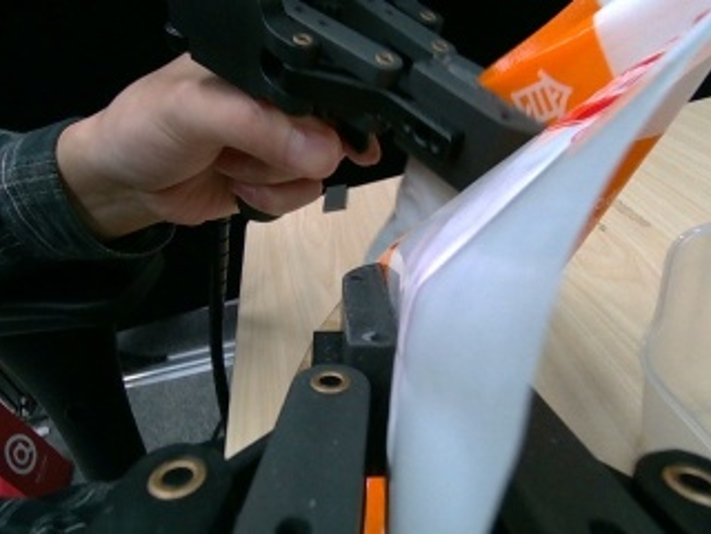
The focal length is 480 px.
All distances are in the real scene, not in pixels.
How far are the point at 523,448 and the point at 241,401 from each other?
0.24m

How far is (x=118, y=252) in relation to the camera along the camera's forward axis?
26.9 centimetres

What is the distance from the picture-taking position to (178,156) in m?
0.19

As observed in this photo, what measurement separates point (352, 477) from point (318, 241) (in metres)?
0.35

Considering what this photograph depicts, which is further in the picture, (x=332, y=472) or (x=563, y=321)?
(x=563, y=321)

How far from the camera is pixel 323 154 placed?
17.4cm

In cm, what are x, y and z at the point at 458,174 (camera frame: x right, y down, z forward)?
(3.0, -2.7, 14.3)

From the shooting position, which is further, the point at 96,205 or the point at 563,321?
the point at 563,321

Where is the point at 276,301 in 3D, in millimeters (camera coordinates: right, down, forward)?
(-57, 25, 347)

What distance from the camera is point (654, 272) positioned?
297mm

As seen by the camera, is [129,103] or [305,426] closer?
[305,426]

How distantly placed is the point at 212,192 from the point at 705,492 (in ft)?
0.67

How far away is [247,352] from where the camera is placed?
1.013 ft

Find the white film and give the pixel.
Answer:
(487, 290)

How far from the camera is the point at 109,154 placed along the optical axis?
20.3cm

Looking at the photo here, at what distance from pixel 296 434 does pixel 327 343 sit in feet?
0.12

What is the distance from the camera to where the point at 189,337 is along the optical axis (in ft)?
4.03

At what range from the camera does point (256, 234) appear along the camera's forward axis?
0.43m
